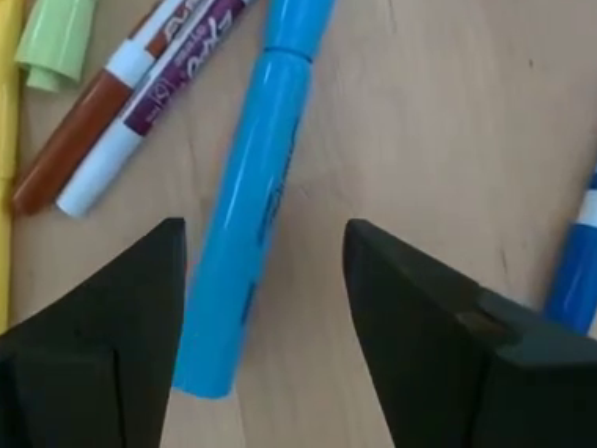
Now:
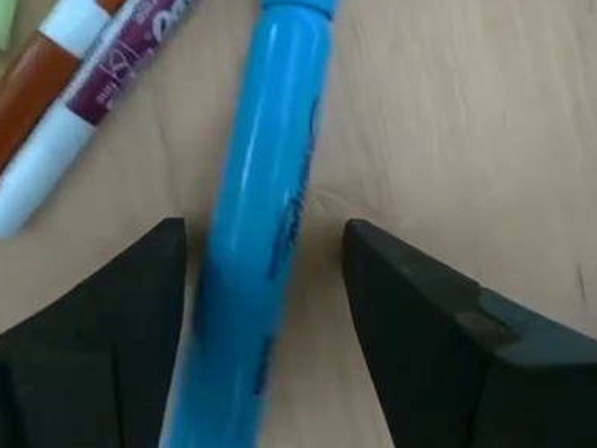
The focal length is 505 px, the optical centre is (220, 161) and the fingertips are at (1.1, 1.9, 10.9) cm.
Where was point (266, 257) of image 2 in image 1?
[258, 227]
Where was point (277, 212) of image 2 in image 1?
[263, 197]
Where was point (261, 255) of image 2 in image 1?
[255, 226]
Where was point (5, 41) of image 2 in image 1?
[78, 75]
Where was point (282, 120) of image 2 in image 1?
[269, 132]
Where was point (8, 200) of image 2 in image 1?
[80, 189]
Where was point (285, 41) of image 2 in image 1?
[276, 77]
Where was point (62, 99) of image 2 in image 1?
[120, 118]
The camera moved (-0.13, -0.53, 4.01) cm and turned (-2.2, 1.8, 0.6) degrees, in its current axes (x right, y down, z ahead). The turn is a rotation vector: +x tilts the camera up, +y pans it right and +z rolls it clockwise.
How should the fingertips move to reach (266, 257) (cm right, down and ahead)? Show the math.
In image 1: (258, 227)
Lens distortion: small
With the camera's turn undone = (258, 227) rotated by (2.2, -1.8, -0.6) degrees = (243, 207)
Shift in y = 207 - 257 = -50 px
Pixels from centre = 207 - 161 = 46 px
Depth = (focal length * move down - pixels from centre * move ahead) / shift = (505 * (-0.53) - 46 * 4.01) / (-50) = (-267.65 - 184.46) / (-50) = -452.11 / (-50) = 9.0 cm
Right of the camera = (x - centre x) * depth / focal length = (266 - 220) * 9.0 / 505 = 0.8 cm
Down from the camera = (y - centre y) * depth / focal length = (257 - 161) * 9.0 / 505 = 1.7 cm
From the fingertips = (right, down, depth) - fingertips = (0.8, 1.7, 9.0) - (1.1, 1.9, 10.9) = (-0.3, -0.2, -1.9) cm
Between the fingers? yes
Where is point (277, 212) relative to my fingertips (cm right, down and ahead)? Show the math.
In image 1: (263, 197)
Lens distortion: small
With the camera's turn undone = (263, 197) rotated by (2.2, -1.8, -0.6) degrees = (247, 177)
Shift in y = 177 - 212 = -35 px
Pixels from centre = 177 - 161 = 16 px
Depth = (focal length * move down - pixels from centre * move ahead) / shift = (505 * (-0.53) - 16 * 4.01) / (-35) = (-267.65 - 64.16) / (-35) = -331.81 / (-35) = 9.5 cm
Right of the camera = (x - centre x) * depth / focal length = (277 - 220) * 9.5 / 505 = 1.1 cm
Down from the camera = (y - centre y) * depth / focal length = (212 - 161) * 9.5 / 505 = 1.0 cm
From the fingertips = (right, down, depth) - fingertips = (1.1, 1.0, 9.5) - (1.1, 1.9, 10.9) = (0.0, -0.9, -1.4) cm
Between the fingers? maybe
